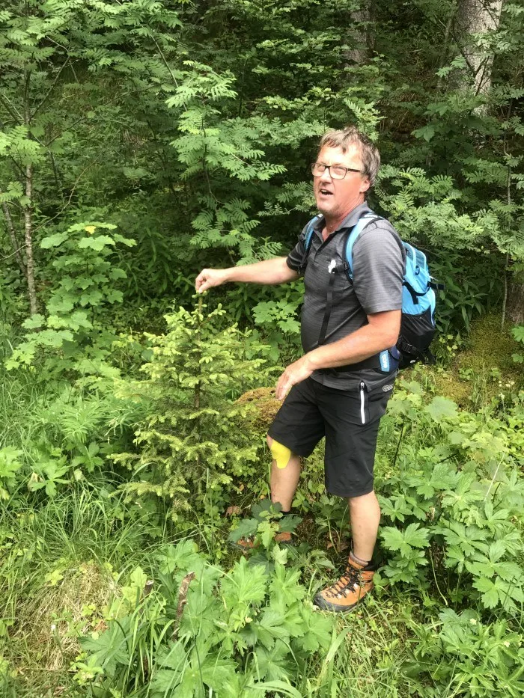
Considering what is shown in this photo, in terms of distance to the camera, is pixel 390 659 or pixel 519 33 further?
pixel 519 33

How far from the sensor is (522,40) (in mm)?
3844

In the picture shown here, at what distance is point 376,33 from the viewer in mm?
6219

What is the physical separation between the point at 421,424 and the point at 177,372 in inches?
87.8

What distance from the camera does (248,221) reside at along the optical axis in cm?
450

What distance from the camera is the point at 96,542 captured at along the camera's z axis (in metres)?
2.70

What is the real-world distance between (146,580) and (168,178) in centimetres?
390

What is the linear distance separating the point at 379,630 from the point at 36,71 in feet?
17.0

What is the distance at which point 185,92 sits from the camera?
330 cm

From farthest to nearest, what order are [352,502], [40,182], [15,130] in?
[40,182]
[15,130]
[352,502]

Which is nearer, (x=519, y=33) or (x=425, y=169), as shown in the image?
(x=519, y=33)

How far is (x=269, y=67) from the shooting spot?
15.4ft

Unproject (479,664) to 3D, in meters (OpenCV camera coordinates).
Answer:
(1.00, 1.46, 2.10)

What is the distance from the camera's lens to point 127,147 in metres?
5.45

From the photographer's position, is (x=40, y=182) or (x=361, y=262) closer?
(x=361, y=262)

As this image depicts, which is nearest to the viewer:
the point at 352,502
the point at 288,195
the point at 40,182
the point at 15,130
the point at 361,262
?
the point at 361,262

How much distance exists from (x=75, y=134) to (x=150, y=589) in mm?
6416

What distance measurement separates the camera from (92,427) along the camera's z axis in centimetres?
308

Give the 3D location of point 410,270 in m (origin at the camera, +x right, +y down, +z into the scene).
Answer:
(0.72, -0.38, 2.21)

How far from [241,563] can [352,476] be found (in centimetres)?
73

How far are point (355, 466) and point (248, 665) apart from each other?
1044 millimetres

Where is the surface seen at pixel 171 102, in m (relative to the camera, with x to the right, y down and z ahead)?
(-0.67, -1.82, 3.35)

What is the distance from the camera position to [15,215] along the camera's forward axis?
562cm
